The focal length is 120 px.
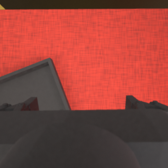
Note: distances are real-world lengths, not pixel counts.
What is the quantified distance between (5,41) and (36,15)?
0.285 feet

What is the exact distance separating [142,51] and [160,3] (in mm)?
449

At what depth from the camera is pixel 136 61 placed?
24.7 cm

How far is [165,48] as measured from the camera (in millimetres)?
245

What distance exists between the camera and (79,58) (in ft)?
0.835

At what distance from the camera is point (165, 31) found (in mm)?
246

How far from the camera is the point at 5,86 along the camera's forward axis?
25.8cm

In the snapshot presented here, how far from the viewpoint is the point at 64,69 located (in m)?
0.255

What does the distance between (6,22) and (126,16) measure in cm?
25.9

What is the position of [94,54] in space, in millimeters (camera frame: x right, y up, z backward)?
(23, 62, -253)

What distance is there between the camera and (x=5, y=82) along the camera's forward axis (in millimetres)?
259

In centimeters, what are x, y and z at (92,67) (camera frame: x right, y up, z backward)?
(1.8, 3.5, -25.2)

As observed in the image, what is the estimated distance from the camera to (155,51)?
0.246 meters

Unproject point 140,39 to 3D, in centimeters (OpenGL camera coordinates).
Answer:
(12.0, 9.5, -24.9)

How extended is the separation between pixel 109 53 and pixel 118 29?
55 millimetres

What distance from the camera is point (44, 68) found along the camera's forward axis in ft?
0.836
